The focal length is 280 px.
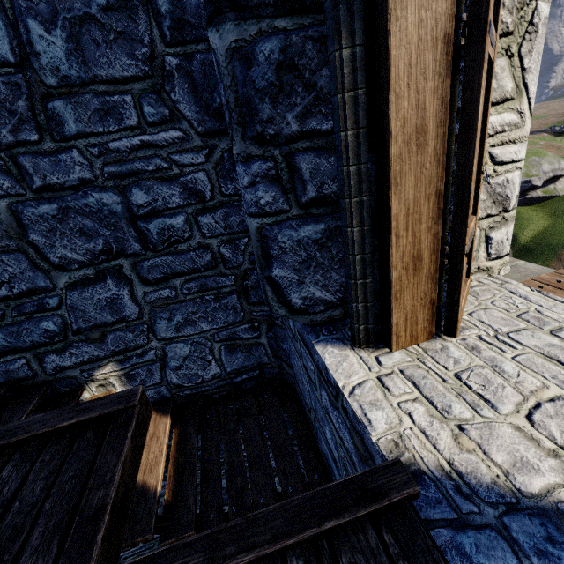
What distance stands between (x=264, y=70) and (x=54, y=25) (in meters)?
2.39

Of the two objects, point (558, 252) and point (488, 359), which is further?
point (558, 252)

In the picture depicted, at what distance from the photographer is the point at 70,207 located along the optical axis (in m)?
3.09

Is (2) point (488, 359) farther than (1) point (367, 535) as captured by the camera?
Yes

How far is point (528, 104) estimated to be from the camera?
87.3 inches

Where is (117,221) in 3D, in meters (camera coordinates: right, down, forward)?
(-1.89, -0.70, 3.25)

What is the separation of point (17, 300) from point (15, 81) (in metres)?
2.27

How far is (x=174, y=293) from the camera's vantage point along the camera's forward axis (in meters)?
3.71

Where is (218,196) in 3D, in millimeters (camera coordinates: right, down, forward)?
(-764, -1031, 3420)

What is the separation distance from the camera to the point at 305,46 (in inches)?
67.4

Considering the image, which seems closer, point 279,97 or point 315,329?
point 279,97

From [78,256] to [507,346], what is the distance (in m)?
4.19

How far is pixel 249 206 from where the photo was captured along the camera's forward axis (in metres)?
2.08

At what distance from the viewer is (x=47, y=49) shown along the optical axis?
2.61 metres

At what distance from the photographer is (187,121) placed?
3.07m

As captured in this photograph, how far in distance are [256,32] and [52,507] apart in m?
2.77

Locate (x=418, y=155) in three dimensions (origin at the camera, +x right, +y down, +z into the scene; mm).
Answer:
(755, -701, 1563)

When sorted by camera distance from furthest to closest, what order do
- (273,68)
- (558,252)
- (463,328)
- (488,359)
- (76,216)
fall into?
1. (558,252)
2. (76,216)
3. (463,328)
4. (488,359)
5. (273,68)

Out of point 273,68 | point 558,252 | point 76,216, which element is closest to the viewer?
point 273,68

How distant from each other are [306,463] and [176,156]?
378 cm

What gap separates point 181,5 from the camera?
270cm

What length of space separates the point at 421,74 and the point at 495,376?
5.72 ft

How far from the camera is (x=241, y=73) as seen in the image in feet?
5.58
